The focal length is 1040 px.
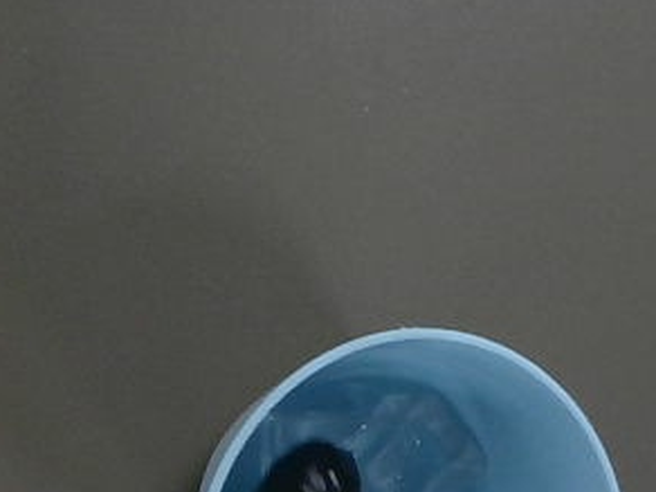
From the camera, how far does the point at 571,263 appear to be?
0.917 ft

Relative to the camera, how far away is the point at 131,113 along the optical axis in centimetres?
25.7

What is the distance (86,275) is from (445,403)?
8.8cm

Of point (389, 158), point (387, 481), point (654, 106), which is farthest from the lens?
point (654, 106)

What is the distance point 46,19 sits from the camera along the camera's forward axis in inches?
10.02

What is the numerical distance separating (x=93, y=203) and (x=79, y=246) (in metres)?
0.010

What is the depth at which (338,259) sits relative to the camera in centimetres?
26.5

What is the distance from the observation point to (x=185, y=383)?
253mm

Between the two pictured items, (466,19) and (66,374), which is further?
(466,19)

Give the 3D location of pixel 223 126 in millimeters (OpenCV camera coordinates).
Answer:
(-26, -30, 262)

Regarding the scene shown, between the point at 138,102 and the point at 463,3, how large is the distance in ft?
0.299

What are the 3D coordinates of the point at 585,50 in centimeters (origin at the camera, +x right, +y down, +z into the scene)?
(7.3, -5.5, 28.8)

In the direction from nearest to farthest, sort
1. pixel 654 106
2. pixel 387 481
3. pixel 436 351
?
1. pixel 436 351
2. pixel 387 481
3. pixel 654 106

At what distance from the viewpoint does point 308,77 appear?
0.268 m

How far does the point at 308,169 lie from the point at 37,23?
7.3 cm

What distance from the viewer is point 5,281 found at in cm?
24.7

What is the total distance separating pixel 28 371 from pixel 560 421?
0.398 feet

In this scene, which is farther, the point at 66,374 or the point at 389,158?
the point at 389,158

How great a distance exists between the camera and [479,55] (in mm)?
280

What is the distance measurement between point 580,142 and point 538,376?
0.115 metres

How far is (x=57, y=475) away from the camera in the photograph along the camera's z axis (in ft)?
0.804

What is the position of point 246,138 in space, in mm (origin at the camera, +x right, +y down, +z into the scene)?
(-20, -27, 263)

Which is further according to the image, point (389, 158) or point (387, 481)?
point (389, 158)
